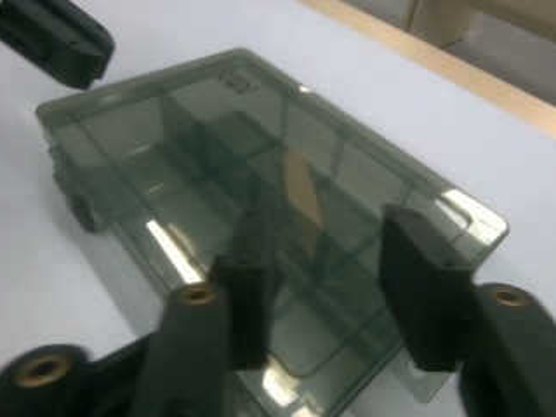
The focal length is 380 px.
**Question:** Where along the depth axis is the point at (285,313), counting from the camera (cm)?
**Answer:** 17.7

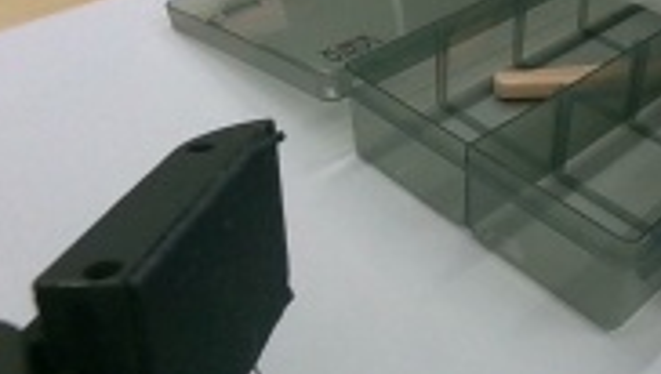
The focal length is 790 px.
**Question:** Where along the depth axis is the point at (430,205), counting from the camera (cm)?
**Answer:** 28.7

